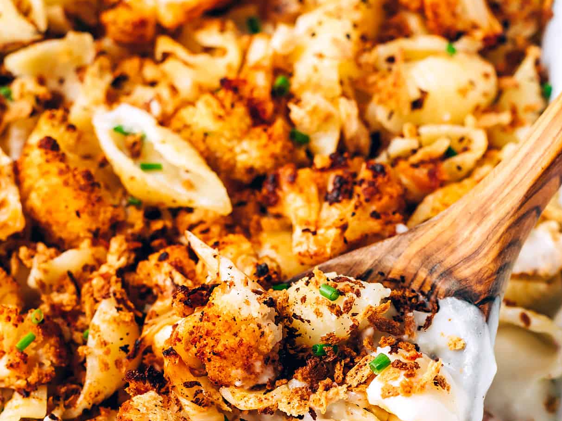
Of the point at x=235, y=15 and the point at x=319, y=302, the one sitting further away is the point at x=235, y=15.
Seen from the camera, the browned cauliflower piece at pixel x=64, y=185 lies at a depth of 0.337 meters.
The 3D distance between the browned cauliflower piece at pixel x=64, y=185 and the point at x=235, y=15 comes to 0.080 meters.
